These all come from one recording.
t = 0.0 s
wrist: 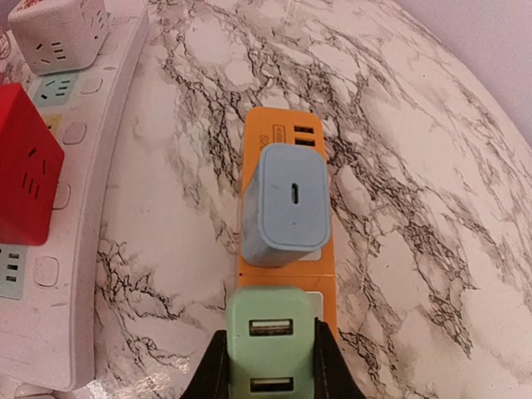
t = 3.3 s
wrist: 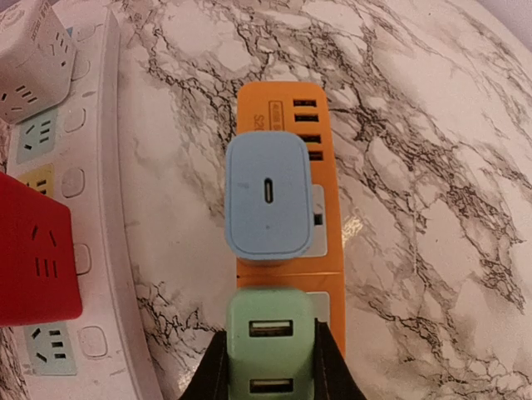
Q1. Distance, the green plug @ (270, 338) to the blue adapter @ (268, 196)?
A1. 43 millimetres

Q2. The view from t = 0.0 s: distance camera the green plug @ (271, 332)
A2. 77 millimetres

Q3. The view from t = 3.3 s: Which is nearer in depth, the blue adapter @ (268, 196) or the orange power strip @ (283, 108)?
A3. The blue adapter

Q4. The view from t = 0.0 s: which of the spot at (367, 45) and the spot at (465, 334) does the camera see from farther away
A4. The spot at (367, 45)

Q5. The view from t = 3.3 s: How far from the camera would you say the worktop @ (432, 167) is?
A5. 173 millimetres

